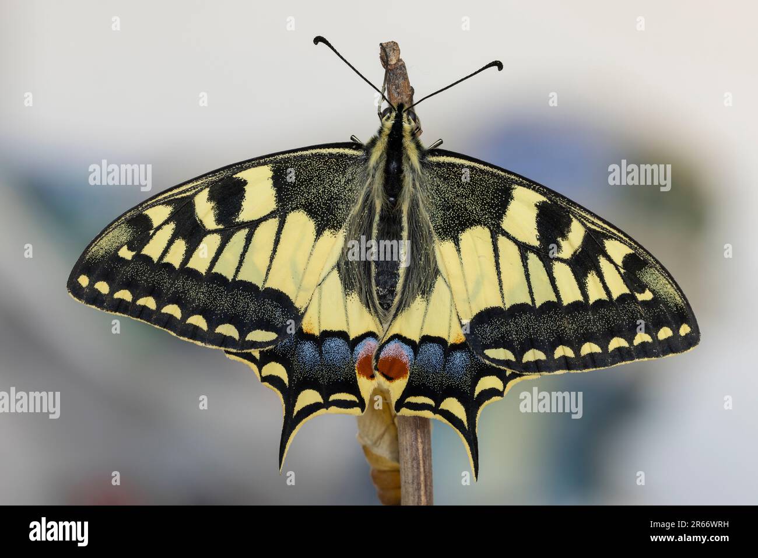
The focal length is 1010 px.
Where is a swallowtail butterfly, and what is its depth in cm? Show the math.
Position in the image: (390, 310)
Edges: (81, 255), (690, 310)
Apparent span = sqrt((690 - 81)^2 + (310 - 255)^2) = 611 px
Physical span: about 7.4 cm
Distance from the camera = focal length * physical span / apparent span = 1010 * 7.4 / 611 = 12.2 cm
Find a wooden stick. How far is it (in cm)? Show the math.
Position in the image: (409, 424)
Edges: (390, 41), (417, 504)
Apparent span = sqrt((417 - 390)^2 + (504 - 41)^2) = 464 px
Physical span: about 5.2 cm
Distance from the camera = focal length * physical span / apparent span = 1010 * 5.2 / 464 = 11.3 cm
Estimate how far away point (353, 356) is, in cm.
12.5
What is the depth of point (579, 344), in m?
0.12
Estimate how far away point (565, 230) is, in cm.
12.0
